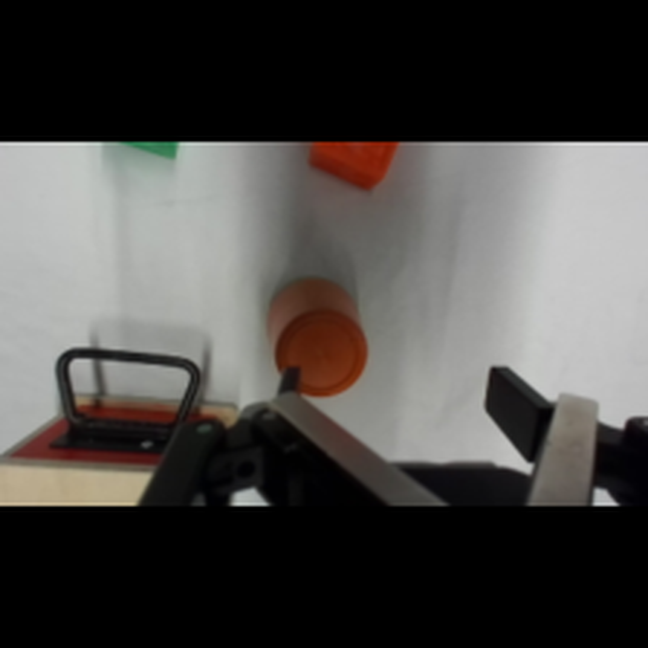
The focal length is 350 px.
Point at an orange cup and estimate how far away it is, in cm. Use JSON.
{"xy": [313, 325], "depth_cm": 22.8}
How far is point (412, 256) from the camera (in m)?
0.305
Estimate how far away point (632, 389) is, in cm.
34.9
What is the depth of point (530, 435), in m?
0.120
